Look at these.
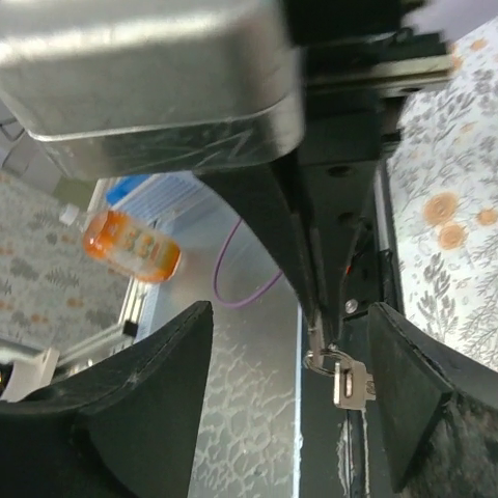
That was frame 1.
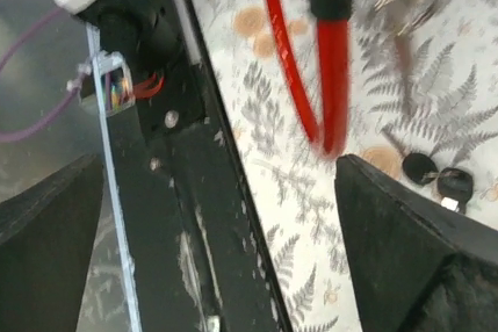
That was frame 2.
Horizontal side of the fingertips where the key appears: right
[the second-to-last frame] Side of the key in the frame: right.
